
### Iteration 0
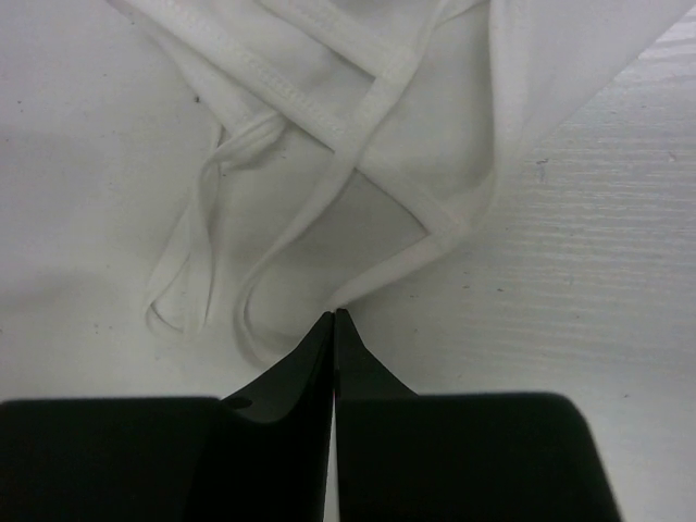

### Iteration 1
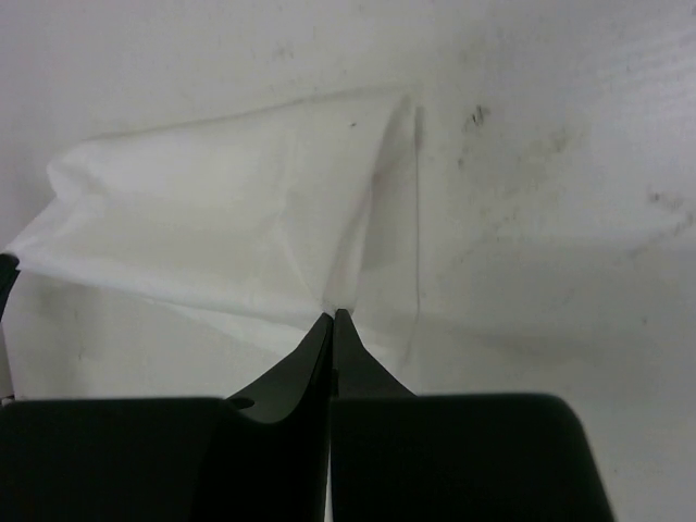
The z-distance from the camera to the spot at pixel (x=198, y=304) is twenty-six centimetres.
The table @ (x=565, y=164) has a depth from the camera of fifteen centimetres.
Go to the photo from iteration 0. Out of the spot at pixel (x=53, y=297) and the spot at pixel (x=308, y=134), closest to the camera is the spot at pixel (x=308, y=134).
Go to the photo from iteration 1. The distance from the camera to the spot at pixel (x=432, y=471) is three centimetres.
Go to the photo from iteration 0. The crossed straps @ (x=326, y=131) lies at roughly thirteen centimetres from the camera.
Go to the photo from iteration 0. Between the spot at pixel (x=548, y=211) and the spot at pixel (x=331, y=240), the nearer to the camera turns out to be the spot at pixel (x=548, y=211).
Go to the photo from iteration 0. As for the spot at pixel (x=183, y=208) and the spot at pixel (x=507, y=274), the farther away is the spot at pixel (x=183, y=208).
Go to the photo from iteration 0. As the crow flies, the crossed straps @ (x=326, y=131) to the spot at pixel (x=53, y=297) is fifteen centimetres.
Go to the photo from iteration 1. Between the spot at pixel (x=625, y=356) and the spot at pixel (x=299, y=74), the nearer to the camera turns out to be the spot at pixel (x=625, y=356).
